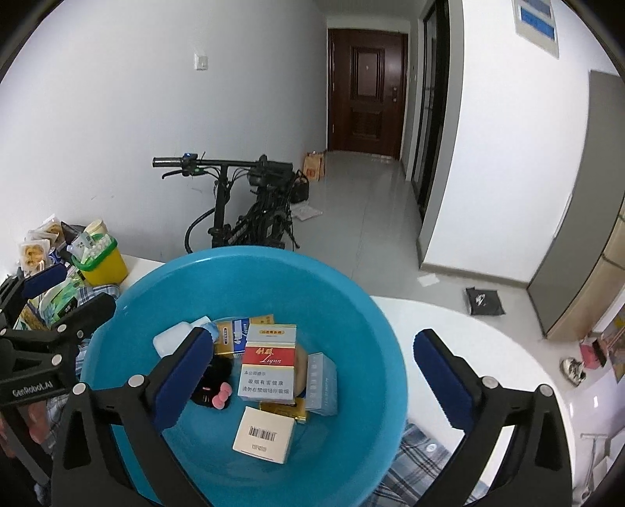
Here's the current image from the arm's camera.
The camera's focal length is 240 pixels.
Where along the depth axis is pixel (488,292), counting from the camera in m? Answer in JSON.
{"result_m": 1.2}

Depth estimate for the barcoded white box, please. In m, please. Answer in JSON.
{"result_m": 0.2}

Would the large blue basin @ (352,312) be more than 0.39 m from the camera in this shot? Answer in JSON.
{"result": false}

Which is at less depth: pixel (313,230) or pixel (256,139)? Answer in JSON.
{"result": "pixel (256,139)"}

